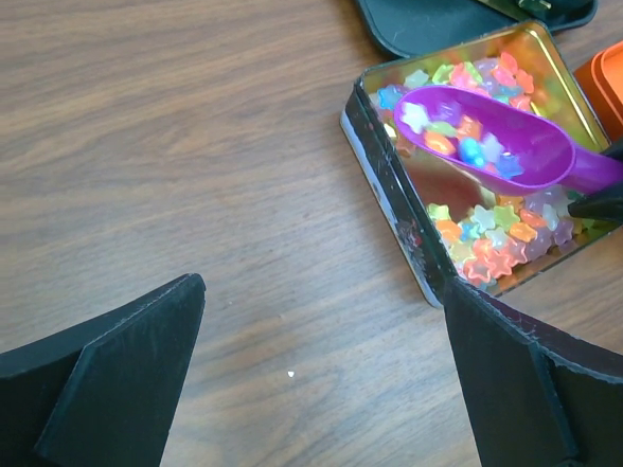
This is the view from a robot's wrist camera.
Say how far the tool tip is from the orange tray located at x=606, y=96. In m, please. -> 0.300 metres
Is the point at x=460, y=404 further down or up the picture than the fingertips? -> Down
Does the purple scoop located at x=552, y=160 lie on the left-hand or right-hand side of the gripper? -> Right
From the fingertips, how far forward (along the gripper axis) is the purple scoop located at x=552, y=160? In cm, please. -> 12.9 centimetres
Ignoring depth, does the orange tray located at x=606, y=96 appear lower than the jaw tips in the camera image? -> No
